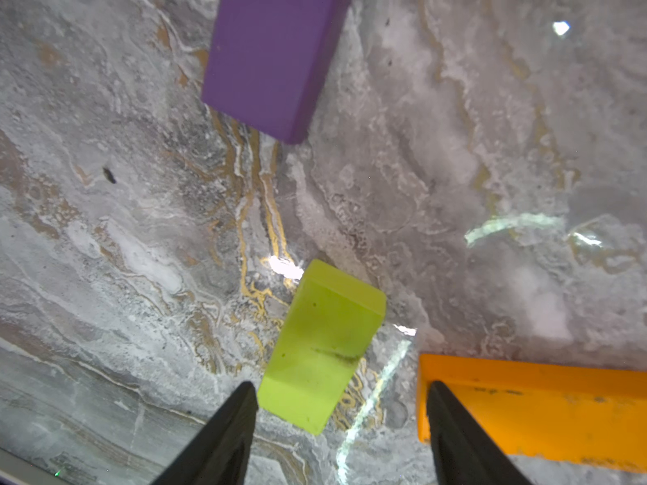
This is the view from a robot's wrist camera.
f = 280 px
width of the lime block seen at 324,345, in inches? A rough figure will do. About 1 in
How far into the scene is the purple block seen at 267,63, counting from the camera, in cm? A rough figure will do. About 7 cm
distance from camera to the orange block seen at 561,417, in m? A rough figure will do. About 0.09 m
